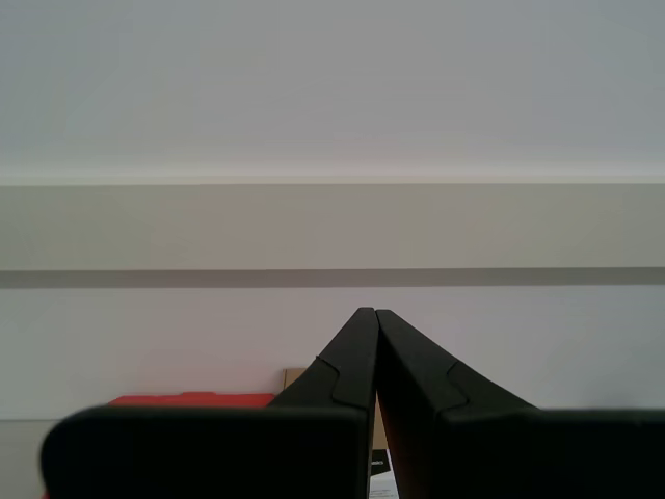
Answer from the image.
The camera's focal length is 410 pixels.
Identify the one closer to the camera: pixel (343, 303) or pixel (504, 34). Pixel (504, 34).
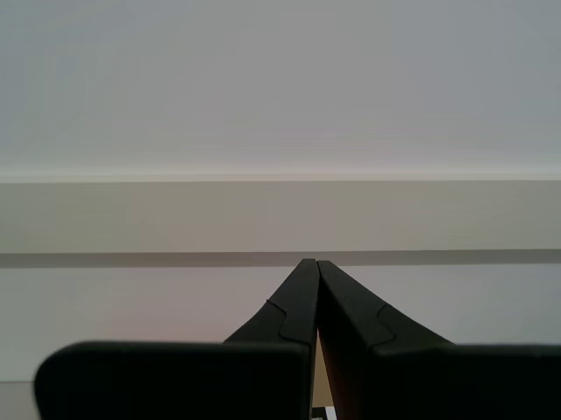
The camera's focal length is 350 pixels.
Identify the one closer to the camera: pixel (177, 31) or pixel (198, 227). Pixel (177, 31).
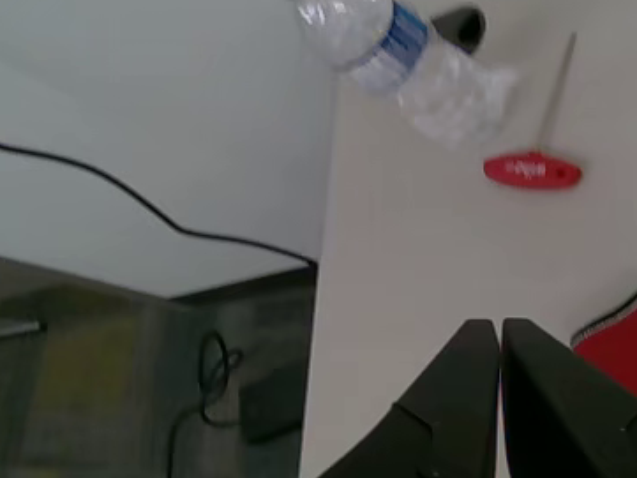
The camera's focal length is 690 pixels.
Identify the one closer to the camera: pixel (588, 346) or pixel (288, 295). Pixel (588, 346).
